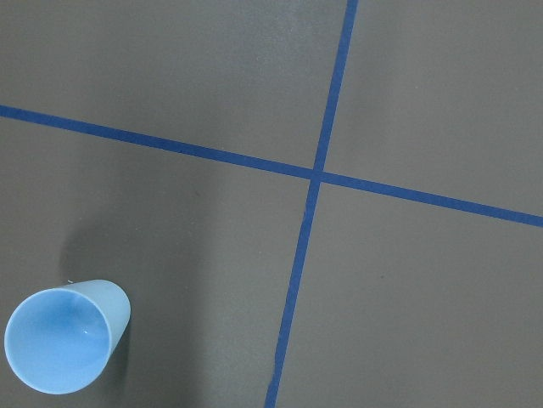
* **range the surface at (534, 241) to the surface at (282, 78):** 29.4 centimeters
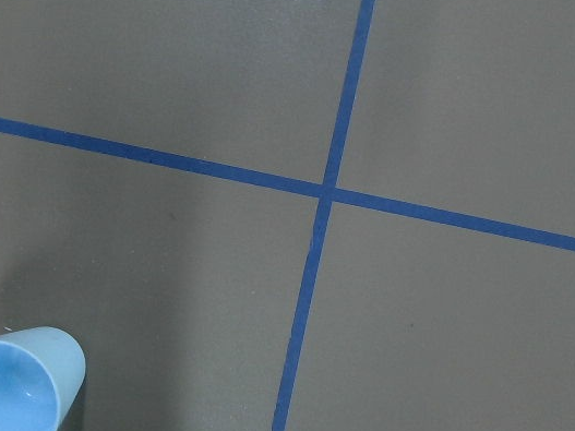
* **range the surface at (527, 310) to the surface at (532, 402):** 7.0 centimeters
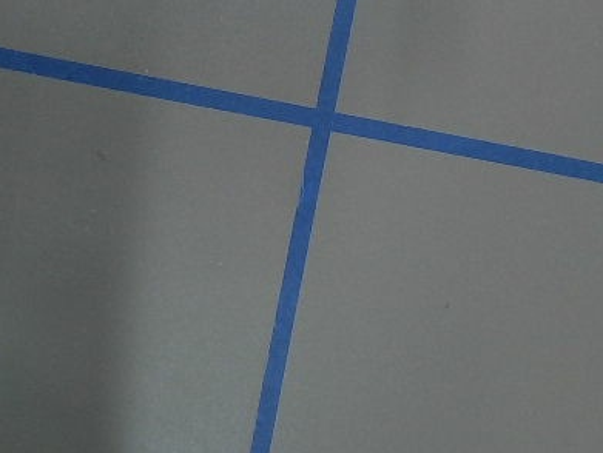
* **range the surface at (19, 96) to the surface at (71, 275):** 9.3 centimeters
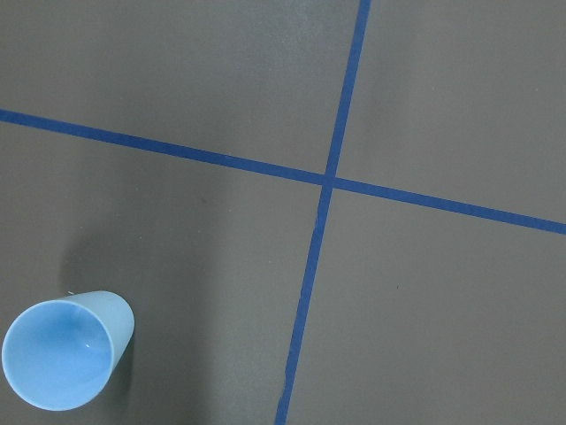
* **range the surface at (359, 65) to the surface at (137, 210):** 23.7 centimeters
